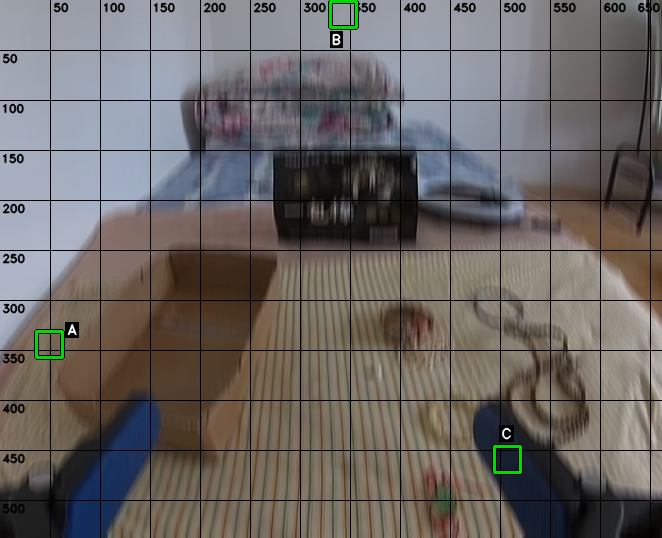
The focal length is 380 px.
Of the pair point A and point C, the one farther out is point A.
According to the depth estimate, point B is 1448 millimetres from the camera.
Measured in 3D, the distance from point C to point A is 521 millimetres.
